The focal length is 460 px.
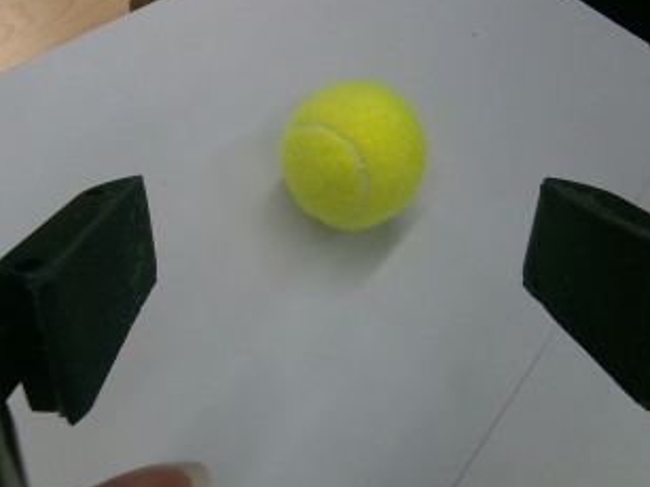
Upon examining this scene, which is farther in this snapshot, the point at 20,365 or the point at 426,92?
the point at 426,92

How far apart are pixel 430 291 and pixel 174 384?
125 mm

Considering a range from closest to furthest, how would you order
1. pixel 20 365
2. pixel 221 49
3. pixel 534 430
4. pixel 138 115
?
pixel 20 365 → pixel 534 430 → pixel 138 115 → pixel 221 49

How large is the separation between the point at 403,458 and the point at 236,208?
13.6 centimetres

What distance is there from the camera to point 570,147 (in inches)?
11.54

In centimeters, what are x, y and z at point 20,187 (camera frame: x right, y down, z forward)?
(-14.4, -2.7, 21.2)

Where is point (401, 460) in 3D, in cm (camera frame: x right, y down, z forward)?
(3.1, 8.8, 18.8)

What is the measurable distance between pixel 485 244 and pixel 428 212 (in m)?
0.034

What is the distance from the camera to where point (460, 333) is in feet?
0.718

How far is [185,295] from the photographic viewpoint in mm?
202

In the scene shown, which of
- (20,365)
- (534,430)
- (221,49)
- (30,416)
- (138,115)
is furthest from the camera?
(221,49)

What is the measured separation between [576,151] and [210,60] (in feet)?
0.765

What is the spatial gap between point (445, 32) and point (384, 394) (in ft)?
0.831

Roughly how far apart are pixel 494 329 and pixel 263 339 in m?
0.111

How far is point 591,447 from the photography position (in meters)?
0.206

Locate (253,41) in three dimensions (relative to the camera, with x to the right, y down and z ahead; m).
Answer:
(-0.045, -0.126, 0.284)

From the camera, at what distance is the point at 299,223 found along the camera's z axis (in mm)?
230

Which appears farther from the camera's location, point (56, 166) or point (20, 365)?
point (56, 166)

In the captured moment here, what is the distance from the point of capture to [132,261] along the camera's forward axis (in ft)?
0.294

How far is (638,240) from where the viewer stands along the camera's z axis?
75 mm

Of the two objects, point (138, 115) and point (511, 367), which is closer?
point (511, 367)

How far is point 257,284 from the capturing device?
211 mm

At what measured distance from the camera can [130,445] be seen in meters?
0.171
